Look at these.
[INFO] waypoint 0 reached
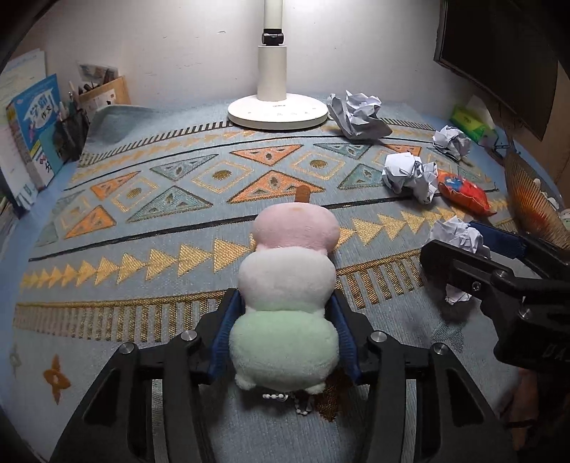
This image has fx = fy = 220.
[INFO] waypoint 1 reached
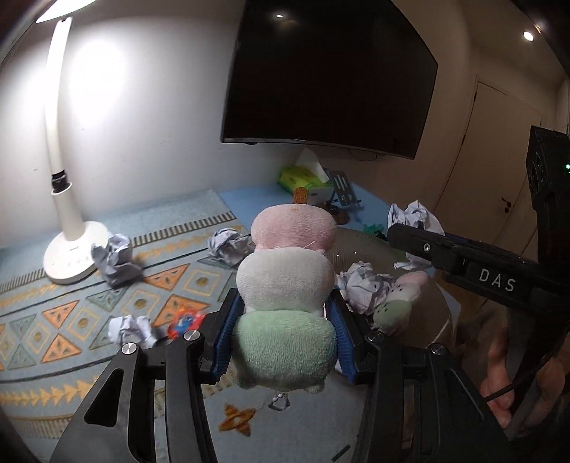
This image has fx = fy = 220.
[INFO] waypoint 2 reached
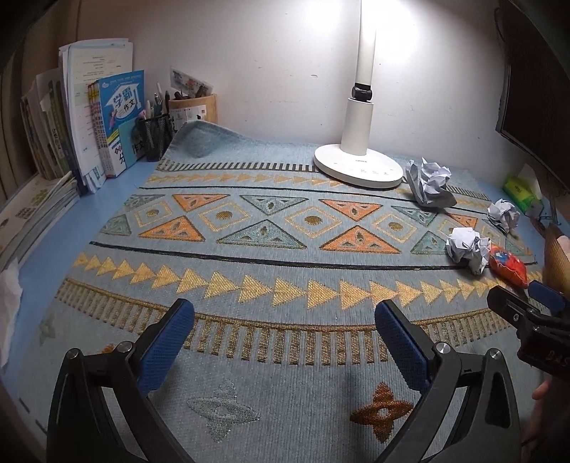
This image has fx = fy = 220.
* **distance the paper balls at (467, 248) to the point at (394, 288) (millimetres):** 96
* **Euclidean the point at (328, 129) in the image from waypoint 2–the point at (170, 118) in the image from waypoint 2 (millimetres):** 312
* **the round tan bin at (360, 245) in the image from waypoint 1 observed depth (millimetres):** 356
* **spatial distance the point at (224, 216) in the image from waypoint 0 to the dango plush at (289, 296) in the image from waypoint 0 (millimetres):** 94
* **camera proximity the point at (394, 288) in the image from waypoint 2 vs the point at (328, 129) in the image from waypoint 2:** point at (394, 288) in the image from waypoint 2
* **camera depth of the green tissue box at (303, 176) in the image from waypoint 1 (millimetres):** 562
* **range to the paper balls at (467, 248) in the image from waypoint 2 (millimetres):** 164
